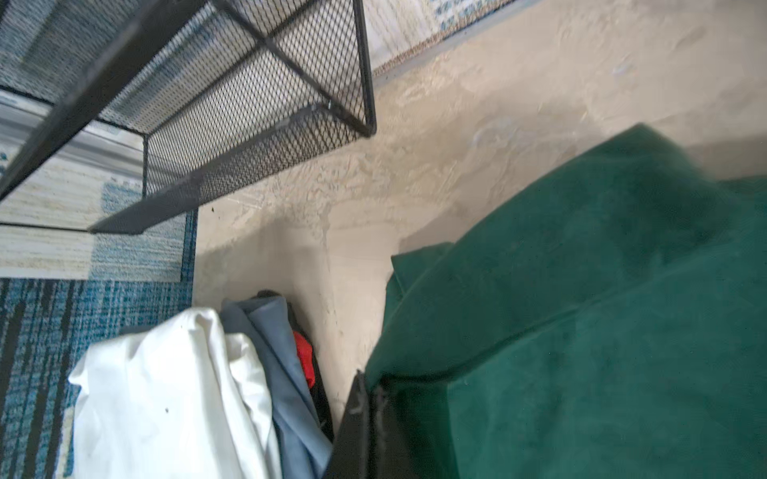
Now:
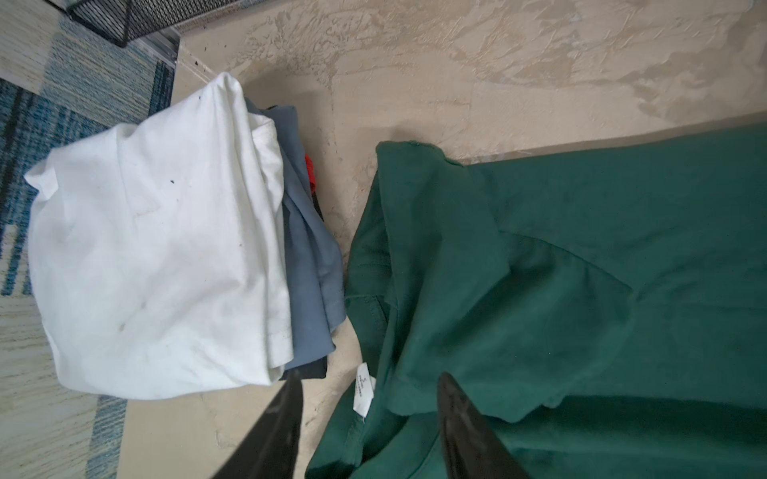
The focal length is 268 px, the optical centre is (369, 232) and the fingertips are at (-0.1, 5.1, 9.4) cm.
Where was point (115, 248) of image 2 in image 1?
[128, 471]
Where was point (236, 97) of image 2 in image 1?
[212, 325]
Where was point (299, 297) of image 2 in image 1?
out of view
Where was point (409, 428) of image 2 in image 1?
out of view
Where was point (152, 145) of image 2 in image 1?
[150, 367]
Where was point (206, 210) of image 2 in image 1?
[192, 449]
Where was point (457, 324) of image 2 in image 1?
out of view
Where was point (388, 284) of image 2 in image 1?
out of view
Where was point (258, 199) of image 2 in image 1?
[242, 439]
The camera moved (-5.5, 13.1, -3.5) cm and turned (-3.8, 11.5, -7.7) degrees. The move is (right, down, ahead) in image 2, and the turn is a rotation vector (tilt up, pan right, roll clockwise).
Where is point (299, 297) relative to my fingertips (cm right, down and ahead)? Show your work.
Same point in image 1: out of view, so can't triangulate
Estimated depth ≈ 22.4 cm
Right of the camera ≈ -5.9 cm
Down from the camera ≈ 5.1 cm
Offset = (right, down, depth) - fingertips = (-5.9, 5.1, 22.4) - (-0.1, 5.1, 9.4) = (-5.8, 0.0, 13.0) cm
Between the fingers? no
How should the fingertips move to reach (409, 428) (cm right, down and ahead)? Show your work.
Same point in image 1: out of view, so can't triangulate
Estimated depth ≈ 20.1 cm
Right of the camera ≈ 3.0 cm
Down from the camera ≈ 13.8 cm
Offset = (right, down, depth) - fingertips = (3.0, 13.8, 20.1) - (-0.1, 5.1, 9.4) = (3.1, 8.7, 10.7) cm
Between the fingers? no
